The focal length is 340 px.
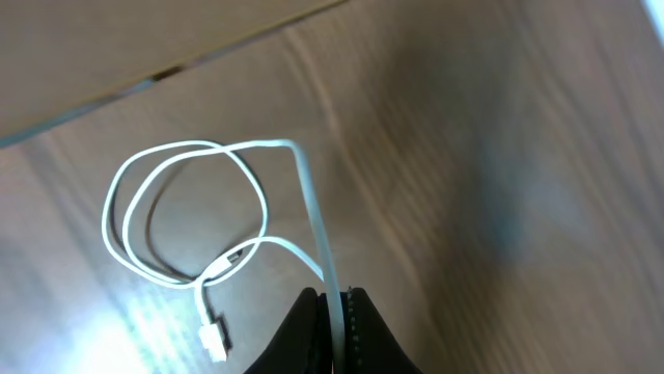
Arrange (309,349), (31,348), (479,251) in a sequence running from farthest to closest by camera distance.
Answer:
(479,251), (31,348), (309,349)

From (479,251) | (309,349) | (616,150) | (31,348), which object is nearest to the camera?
(309,349)

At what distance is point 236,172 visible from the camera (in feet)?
0.822

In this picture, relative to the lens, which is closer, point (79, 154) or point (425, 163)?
point (79, 154)

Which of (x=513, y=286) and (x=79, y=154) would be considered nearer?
(x=79, y=154)

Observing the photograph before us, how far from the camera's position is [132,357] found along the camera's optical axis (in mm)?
231

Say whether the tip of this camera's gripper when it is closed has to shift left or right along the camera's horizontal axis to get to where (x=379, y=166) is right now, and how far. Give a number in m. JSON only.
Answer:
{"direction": "right", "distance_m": 0.037}

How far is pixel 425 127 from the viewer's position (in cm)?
28.3

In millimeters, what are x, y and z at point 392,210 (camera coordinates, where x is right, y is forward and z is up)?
(47, 273, -18)

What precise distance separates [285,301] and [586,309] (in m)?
0.274

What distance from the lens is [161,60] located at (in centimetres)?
24.3

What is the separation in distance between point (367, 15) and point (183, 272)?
0.248 meters

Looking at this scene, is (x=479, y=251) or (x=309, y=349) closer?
(x=309, y=349)

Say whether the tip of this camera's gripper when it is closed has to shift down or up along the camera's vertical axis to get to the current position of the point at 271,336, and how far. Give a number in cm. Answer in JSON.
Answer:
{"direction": "down", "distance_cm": 7.6}

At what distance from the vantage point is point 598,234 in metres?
0.312

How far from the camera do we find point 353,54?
274 millimetres

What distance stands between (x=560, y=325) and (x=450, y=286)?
115 millimetres

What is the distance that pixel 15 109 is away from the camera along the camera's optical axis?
224mm

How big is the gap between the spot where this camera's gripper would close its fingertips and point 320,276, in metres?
0.168

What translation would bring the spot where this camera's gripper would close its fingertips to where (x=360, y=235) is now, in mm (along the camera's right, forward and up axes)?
(22, 172, -4)

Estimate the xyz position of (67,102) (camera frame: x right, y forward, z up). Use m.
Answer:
(-0.184, 0.230, 0.059)

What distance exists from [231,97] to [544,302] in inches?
12.48

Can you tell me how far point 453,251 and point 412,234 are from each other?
0.132ft

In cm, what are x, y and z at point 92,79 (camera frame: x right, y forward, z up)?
(-16.9, 23.4, 7.6)

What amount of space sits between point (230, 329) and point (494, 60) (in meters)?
0.313

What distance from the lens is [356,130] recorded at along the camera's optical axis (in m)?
0.271

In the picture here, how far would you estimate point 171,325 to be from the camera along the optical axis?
237mm
